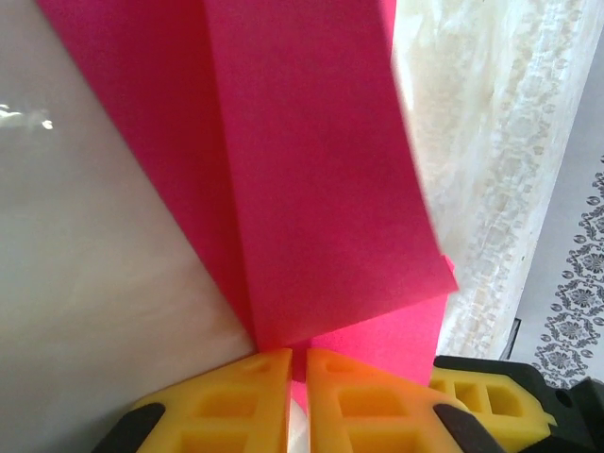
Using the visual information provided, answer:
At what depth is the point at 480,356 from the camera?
1.264 ft

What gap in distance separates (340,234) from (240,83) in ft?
0.123

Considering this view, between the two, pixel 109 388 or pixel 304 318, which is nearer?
pixel 109 388

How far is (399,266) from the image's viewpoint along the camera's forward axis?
90 millimetres

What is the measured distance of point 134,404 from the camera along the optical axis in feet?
0.212

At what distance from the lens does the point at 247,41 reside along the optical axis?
0.059 m

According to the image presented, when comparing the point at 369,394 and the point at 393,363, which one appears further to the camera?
the point at 393,363

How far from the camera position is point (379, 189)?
0.082 meters

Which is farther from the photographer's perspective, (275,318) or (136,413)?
(275,318)

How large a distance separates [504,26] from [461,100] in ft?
0.155

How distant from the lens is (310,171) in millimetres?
74

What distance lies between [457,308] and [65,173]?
240 mm

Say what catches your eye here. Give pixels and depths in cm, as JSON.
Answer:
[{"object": "folded pink paper", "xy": [311, 189], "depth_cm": 7.6}]

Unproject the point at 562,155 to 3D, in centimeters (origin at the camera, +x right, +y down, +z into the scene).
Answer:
(32.6, -9.1, 45.0)

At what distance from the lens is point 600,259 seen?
21.25 inches

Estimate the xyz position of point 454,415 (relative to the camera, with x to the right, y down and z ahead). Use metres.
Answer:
(0.026, 0.031, 0.061)

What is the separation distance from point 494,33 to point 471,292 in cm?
16.8

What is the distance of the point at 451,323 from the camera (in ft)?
0.781
